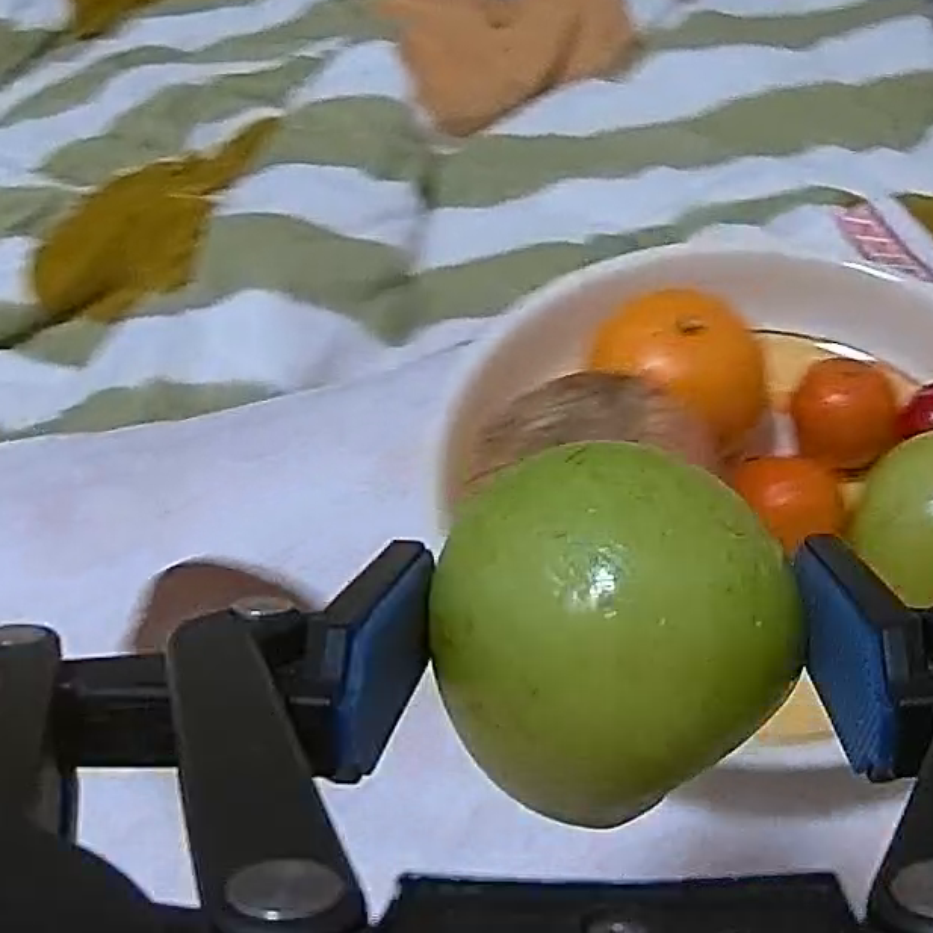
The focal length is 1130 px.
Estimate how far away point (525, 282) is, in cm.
73.6
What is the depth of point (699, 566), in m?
0.131
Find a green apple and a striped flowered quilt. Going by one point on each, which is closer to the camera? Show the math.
Green apple: at (610, 602), depth: about 12.6 cm
Striped flowered quilt: at (64, 179), depth: about 80.9 cm
Depths: 12.6 < 80.9
Answer: green apple
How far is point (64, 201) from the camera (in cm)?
77.4
